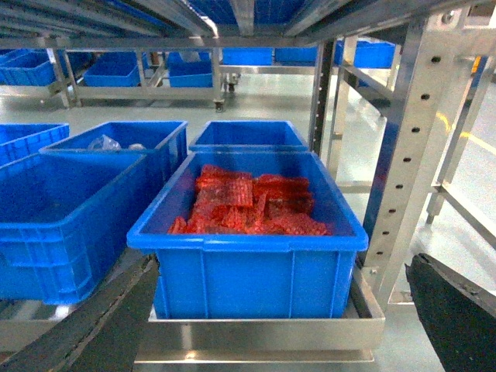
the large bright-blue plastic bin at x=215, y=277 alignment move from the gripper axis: 6.9 centimetres left / 27.5 centimetres down
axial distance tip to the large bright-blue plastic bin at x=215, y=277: 26.5 centimetres
